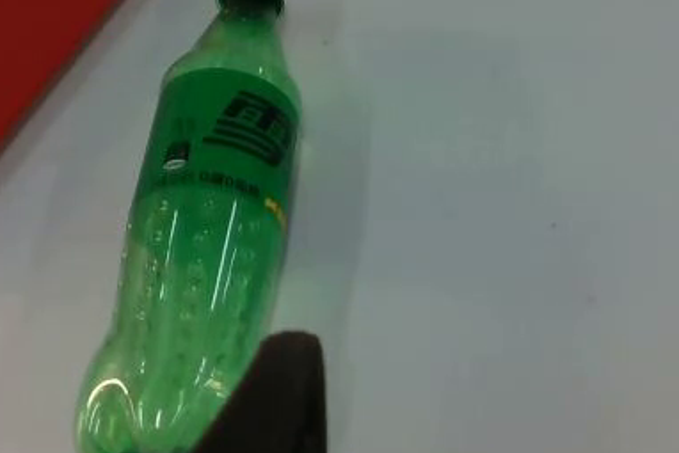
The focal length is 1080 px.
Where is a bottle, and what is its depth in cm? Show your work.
Position in the image: (205, 238)
Endpoints: (130, 210), (282, 250)
Span in the image = √((282 - 130)² + (250 - 210)²) = 157 px
Real span ≈ 5.9 cm
Distance from the camera = focal length × real span / span in the image = 1080 × 5.9 / 157 = 40.6 cm
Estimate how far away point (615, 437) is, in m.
0.401
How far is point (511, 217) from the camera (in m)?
0.464
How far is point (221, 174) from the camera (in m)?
0.410
